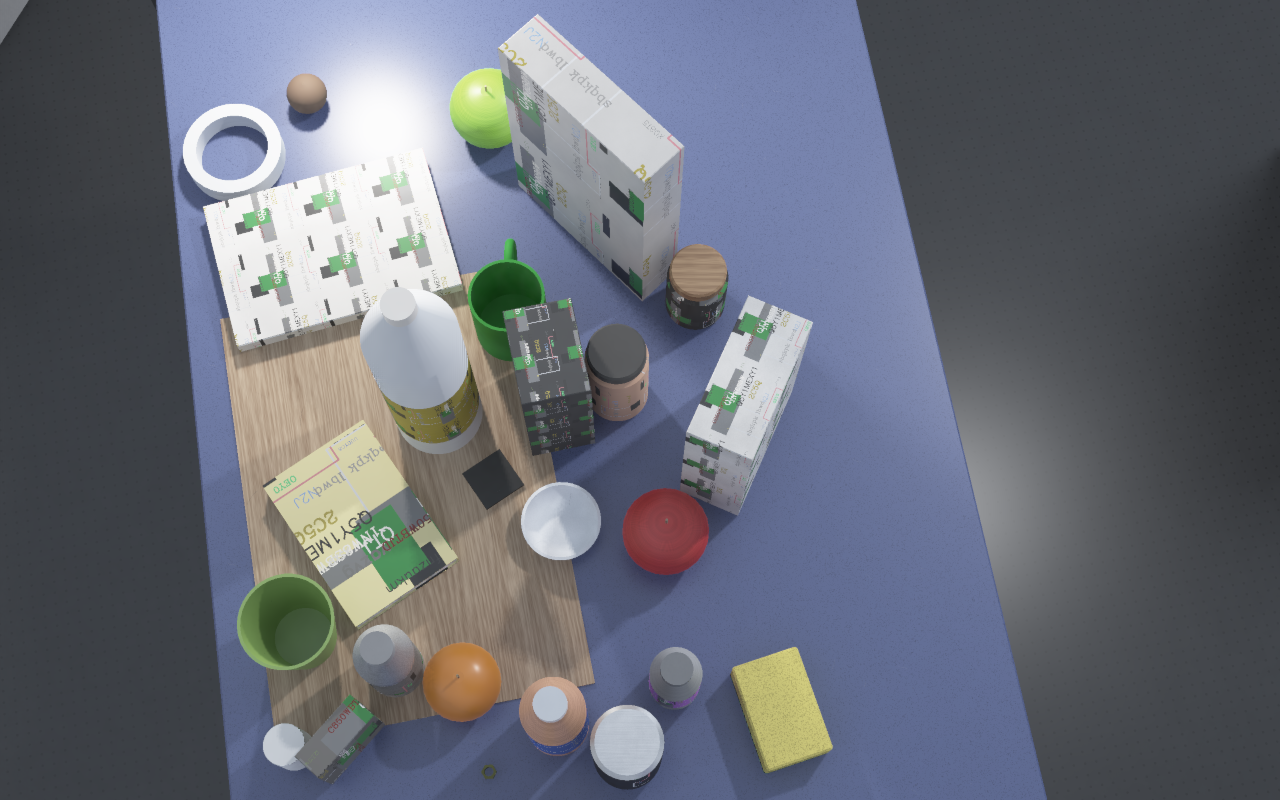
Comparing the surface at x=846, y=285 and the bottle at x=388, y=660, the more distant object is the surface at x=846, y=285.
From where the picture was taken, the cylinder at x=285, y=745 is about 1.5 m away.
From the lens, the surface at x=479, y=402 is about 1.6 m away.
The z-distance from the camera to the surface at x=837, y=132 is 1.8 m.
The surface at x=92, y=627 is at a depth of 2.5 m.
Seen from the camera, the surface at x=1022, y=401 lies at a depth of 2.7 m.
